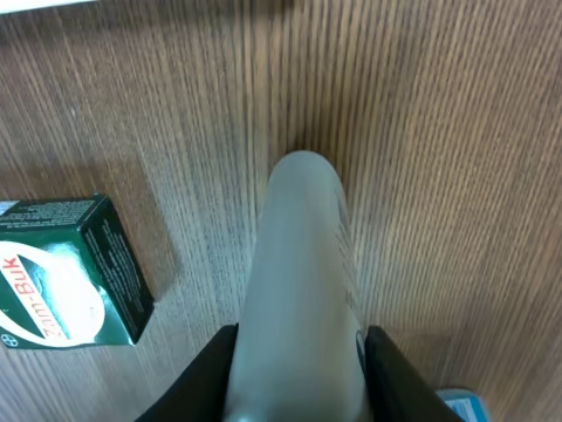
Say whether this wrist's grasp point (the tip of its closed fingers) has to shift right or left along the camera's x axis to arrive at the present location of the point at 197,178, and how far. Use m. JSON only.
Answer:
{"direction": "left", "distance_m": 0.037}

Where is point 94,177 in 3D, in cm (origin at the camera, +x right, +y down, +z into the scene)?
(-7.3, -1.3, 15.4)

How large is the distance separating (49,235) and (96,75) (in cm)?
5.9

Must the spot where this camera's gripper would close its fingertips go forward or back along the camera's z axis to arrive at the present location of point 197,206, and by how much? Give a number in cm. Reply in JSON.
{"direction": "forward", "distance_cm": 6.2}

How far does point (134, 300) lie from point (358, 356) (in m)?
0.124

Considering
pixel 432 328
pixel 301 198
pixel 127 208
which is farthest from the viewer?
pixel 432 328

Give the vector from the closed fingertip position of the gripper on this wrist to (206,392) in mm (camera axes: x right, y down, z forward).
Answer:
(-18, -3, -30)

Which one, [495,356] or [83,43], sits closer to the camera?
[83,43]

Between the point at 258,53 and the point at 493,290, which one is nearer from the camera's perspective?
the point at 258,53

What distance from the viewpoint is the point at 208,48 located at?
0.406 feet

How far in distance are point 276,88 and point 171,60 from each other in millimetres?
35

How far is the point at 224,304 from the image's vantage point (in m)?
0.186

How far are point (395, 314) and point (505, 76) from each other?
11.4cm

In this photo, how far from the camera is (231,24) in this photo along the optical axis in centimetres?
11.9

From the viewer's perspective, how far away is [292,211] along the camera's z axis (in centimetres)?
10.6

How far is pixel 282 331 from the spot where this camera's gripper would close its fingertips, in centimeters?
2.3

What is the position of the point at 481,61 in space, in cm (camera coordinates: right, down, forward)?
(6.4, -4.8, 11.7)

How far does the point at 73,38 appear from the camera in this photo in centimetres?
12.6

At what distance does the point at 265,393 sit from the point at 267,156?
9.2 centimetres

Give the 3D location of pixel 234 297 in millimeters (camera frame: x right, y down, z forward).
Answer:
(-22, 41, 183)

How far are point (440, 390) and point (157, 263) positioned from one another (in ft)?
0.548

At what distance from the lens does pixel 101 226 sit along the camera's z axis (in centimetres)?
15.1

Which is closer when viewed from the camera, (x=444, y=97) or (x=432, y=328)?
(x=444, y=97)

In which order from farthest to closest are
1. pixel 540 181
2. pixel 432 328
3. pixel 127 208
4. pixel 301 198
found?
pixel 432 328
pixel 127 208
pixel 540 181
pixel 301 198

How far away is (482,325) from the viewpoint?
0.587 feet

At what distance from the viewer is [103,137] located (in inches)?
5.67

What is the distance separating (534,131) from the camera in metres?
0.127
